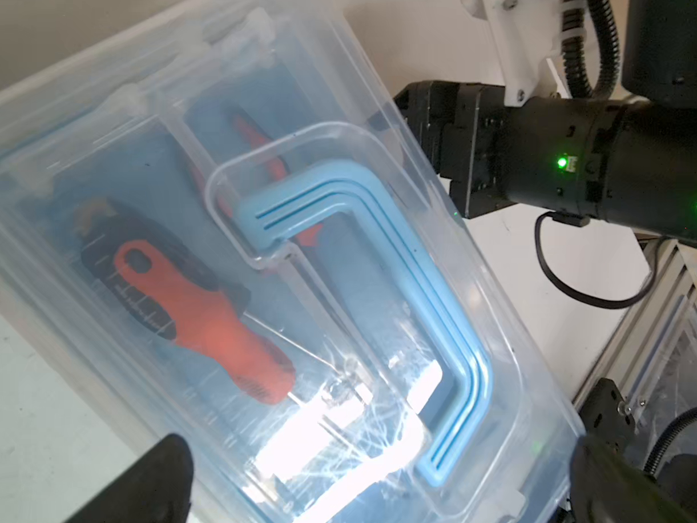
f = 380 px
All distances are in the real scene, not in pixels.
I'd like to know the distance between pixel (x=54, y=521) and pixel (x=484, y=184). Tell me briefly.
282 mm or so.
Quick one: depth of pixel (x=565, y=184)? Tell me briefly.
About 186 mm.
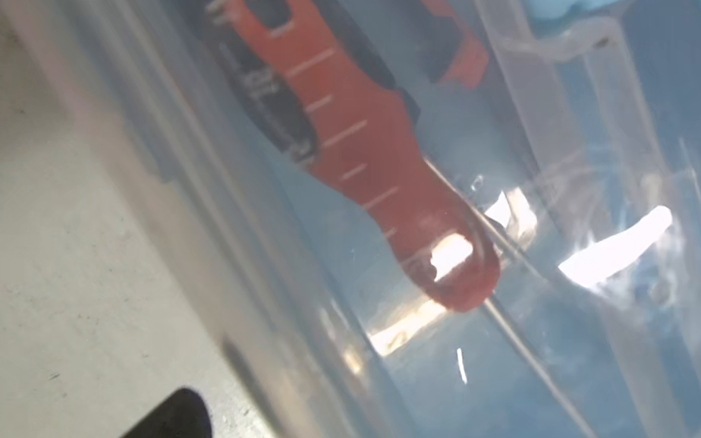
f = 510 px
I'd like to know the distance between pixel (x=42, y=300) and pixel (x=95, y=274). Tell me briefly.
17 mm or so.
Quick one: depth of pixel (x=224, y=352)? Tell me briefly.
About 213 mm.
